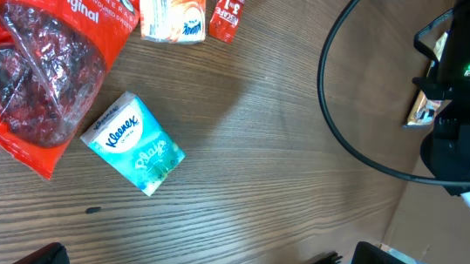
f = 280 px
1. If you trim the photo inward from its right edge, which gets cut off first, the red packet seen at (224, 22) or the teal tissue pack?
The red packet
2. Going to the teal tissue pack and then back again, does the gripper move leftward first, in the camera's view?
Yes
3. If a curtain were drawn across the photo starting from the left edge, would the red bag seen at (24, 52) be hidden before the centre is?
Yes
